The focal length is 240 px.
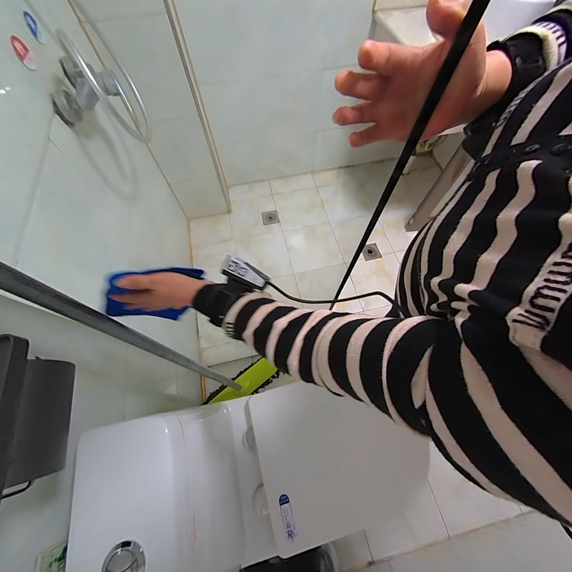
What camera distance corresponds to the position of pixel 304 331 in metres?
0.279

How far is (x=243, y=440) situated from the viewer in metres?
0.691

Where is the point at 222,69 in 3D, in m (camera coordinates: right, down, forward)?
(-0.289, -0.980, 1.108)

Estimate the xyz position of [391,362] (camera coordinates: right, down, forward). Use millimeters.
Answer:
(78, 56, 180)

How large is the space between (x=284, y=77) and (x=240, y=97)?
0.781ft

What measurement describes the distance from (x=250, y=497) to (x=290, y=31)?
1.722 m

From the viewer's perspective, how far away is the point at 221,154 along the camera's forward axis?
140.8cm

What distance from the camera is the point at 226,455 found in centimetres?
67.0

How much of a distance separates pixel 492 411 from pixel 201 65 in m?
1.466

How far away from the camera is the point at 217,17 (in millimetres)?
954

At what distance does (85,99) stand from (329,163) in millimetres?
1438

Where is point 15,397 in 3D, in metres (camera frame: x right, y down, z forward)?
(-0.295, 0.122, 0.267)

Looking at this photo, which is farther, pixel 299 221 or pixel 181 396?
pixel 299 221

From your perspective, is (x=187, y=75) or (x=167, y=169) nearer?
(x=187, y=75)

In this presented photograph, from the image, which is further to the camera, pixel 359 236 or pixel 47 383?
pixel 359 236

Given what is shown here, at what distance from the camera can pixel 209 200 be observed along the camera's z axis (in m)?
1.462

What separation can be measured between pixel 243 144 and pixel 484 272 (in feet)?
5.053

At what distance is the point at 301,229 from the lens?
1.540 metres

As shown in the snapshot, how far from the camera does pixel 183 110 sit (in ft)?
3.433

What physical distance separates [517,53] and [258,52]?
4.074 ft

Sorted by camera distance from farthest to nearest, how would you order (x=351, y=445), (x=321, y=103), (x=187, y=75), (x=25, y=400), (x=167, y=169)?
(x=321, y=103) → (x=167, y=169) → (x=187, y=75) → (x=351, y=445) → (x=25, y=400)

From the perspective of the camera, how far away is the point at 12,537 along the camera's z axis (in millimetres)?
322

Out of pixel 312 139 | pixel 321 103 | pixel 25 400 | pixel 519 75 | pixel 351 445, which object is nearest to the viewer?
pixel 519 75
